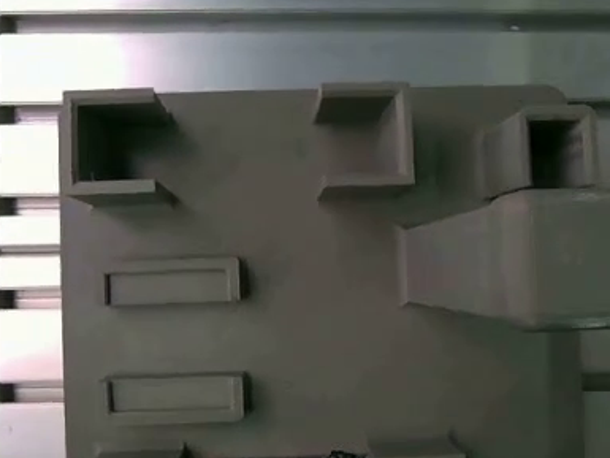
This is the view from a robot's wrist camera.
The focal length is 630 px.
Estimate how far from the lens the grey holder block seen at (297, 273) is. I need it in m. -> Around 0.262 m.
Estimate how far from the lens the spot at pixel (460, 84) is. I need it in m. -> Around 0.277 m.
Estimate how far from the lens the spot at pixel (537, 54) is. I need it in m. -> Around 0.281 m.
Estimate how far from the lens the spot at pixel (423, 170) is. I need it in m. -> Around 0.268 m.
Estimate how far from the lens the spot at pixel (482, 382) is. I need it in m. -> Around 0.265 m.
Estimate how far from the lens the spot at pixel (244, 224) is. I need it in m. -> Around 0.261 m.
